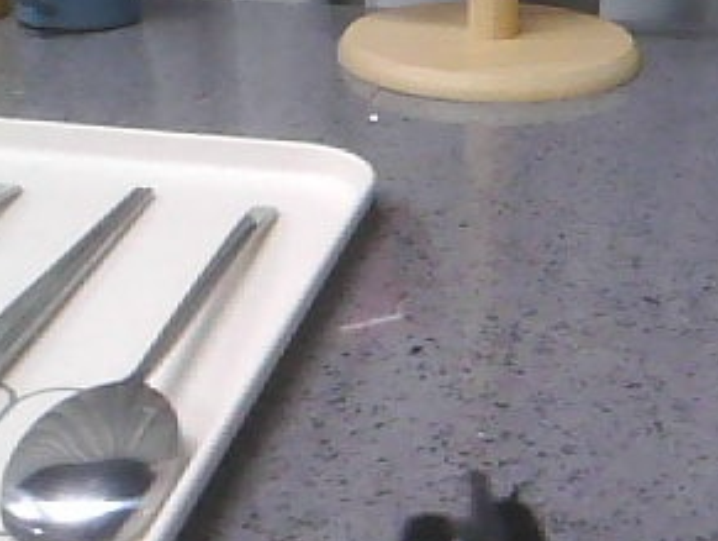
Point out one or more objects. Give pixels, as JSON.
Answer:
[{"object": "tray", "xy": [233, 364]}]

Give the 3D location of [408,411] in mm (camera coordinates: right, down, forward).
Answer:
(13, 36, 307)

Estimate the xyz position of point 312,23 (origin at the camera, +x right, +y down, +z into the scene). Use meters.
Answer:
(-0.026, -0.137, 0.678)

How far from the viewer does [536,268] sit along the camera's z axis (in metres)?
0.384

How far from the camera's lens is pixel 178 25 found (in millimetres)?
672

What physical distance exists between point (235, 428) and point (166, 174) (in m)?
0.190

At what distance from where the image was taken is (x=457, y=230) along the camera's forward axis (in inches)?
16.20

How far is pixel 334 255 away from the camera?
0.370 metres

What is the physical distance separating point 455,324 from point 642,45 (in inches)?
13.34

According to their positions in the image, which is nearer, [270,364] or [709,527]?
[709,527]

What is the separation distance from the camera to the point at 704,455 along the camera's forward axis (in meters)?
0.287

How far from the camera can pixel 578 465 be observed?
0.932 ft

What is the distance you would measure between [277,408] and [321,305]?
0.192 feet

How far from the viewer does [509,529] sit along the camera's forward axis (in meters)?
0.108

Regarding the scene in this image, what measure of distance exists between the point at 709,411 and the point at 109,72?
372 millimetres

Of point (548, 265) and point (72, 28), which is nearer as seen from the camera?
point (548, 265)

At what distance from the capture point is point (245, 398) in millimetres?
292

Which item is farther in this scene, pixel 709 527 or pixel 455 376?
pixel 455 376
